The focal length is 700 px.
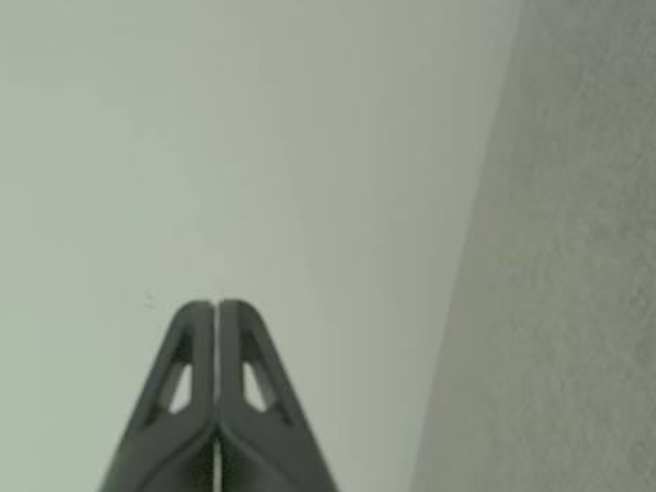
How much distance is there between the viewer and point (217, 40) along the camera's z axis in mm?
524

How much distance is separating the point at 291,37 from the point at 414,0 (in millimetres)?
92

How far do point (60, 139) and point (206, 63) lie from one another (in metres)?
0.130

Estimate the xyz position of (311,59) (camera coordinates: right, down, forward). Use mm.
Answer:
(-14, -142, 541)

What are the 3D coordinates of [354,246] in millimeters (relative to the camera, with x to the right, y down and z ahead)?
(20, 0, 608)

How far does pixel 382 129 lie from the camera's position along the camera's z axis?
1.866 ft

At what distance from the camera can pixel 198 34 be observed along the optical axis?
520mm

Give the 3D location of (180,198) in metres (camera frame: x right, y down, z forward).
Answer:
(-0.123, -0.040, 0.567)

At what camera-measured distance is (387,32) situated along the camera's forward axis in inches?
21.22

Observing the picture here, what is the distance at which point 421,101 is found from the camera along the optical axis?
1.845ft

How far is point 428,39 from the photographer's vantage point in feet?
1.787

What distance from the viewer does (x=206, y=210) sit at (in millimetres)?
575

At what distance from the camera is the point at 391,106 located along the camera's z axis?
0.563 metres

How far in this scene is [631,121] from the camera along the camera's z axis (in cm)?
25.1
